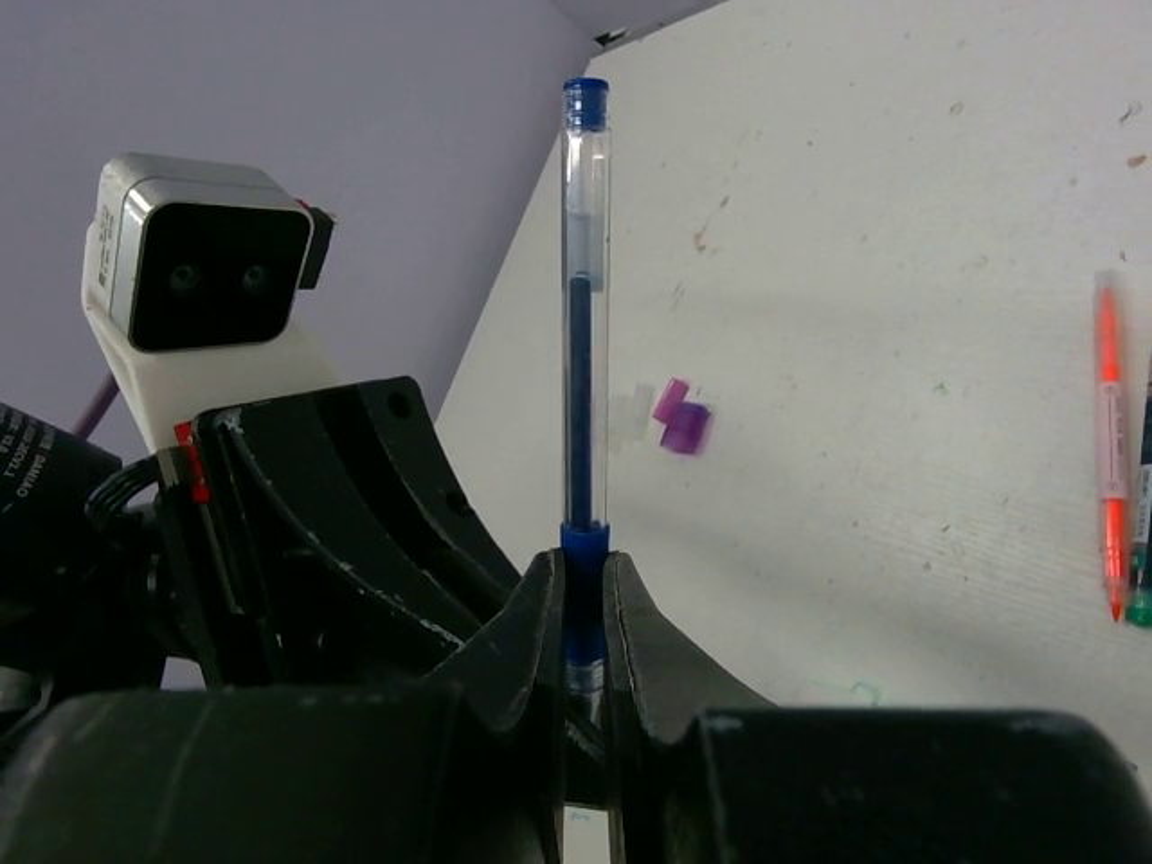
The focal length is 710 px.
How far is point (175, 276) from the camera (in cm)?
16.7
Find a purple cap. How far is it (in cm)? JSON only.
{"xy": [686, 427], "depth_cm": 45.1}
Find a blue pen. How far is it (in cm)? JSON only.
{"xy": [585, 152], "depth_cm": 13.0}
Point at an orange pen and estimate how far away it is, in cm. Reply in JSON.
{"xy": [1109, 377], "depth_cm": 28.0}
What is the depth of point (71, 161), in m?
0.569
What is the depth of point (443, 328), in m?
0.775
